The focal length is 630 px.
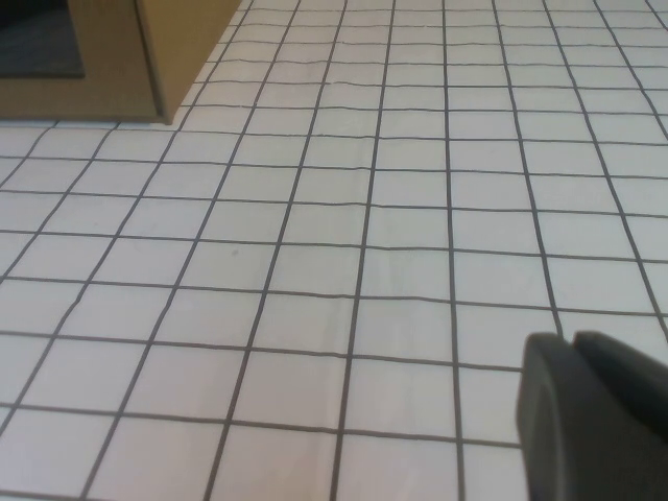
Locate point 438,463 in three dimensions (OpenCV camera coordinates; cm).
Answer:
(4.4, 8.1, 24.8)

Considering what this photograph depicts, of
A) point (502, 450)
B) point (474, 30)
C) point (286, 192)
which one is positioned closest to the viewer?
point (502, 450)

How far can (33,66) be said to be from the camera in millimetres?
440

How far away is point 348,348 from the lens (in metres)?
0.293

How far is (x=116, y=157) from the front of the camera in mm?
427

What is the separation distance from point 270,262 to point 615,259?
18.1 cm

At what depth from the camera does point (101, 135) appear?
17.73 inches

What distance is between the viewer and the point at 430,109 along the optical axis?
45.9 centimetres

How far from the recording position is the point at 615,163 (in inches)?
15.67

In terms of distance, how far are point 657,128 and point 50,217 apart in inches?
15.51

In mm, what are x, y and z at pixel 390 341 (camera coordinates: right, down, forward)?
(31, 40, 295)

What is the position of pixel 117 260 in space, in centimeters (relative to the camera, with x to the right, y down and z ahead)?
(-11.4, 0.2, 34.8)

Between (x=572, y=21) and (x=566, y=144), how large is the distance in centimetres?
21.2

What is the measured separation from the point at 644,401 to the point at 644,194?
32.1cm

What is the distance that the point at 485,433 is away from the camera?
0.843ft

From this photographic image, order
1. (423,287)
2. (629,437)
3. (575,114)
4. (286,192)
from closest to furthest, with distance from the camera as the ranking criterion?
(629,437) → (423,287) → (286,192) → (575,114)

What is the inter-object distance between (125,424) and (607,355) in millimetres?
218

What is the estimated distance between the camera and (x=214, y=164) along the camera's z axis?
417mm

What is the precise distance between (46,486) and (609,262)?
28.2cm

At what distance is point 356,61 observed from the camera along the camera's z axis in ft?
1.725

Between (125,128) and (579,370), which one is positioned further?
(125,128)

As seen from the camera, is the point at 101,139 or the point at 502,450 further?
the point at 101,139

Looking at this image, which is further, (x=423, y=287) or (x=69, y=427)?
(x=423, y=287)
